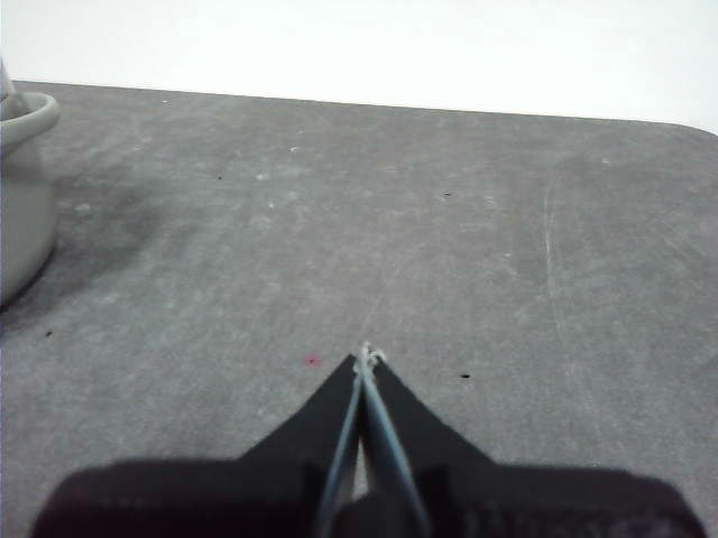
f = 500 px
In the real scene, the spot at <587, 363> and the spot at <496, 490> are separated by 11in, point to point.
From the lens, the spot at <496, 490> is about 2in away.
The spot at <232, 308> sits 13in from the camera.
